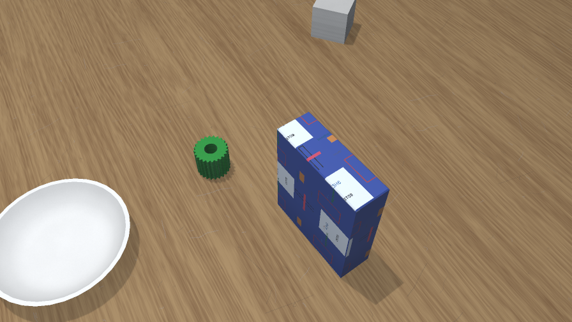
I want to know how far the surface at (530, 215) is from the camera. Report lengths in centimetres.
37.7
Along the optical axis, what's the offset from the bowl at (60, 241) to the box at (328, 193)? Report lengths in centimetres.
-6.5
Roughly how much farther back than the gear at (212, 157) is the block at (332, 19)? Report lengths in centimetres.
10.5
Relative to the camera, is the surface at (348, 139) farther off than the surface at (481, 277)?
Yes
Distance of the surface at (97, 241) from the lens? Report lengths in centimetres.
35.6
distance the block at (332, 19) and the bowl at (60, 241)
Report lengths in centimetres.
32.2
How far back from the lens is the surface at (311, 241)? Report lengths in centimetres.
35.6
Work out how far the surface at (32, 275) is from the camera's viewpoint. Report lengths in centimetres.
33.9
